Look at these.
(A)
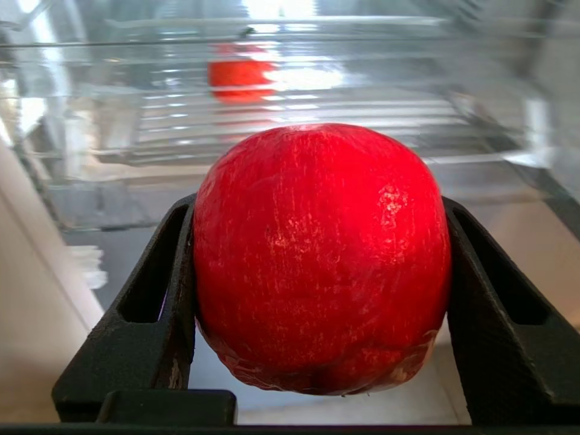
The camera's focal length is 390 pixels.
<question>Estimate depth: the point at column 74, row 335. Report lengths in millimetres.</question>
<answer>Roughly 808 mm</answer>
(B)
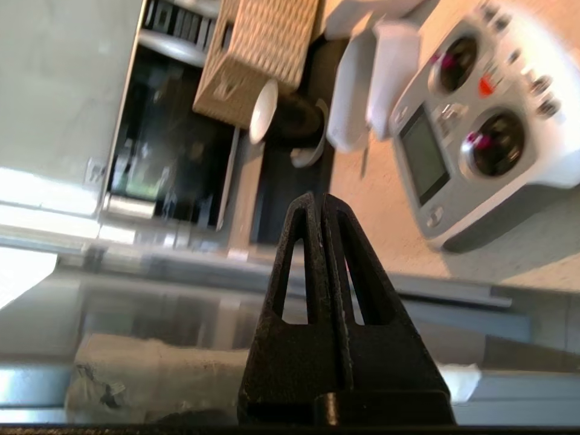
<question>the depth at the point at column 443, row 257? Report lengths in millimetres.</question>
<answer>Roughly 378 mm</answer>
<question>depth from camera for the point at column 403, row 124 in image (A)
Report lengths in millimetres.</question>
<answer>Roughly 476 mm</answer>
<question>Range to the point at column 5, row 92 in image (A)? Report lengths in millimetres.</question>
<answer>Roughly 439 mm</answer>
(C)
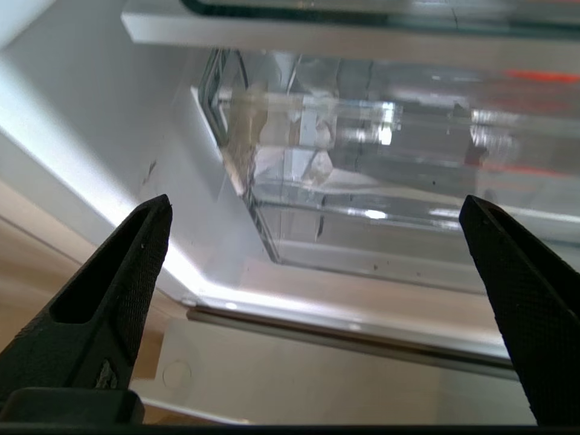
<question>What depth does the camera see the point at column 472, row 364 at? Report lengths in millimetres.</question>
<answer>Roughly 255 mm</answer>
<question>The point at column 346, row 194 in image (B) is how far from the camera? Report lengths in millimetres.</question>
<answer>Roughly 541 mm</answer>
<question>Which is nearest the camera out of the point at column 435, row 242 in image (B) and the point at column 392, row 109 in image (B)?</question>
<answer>The point at column 435, row 242 in image (B)</answer>
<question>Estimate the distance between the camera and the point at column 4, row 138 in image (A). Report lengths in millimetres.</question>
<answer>Roughly 476 mm</answer>
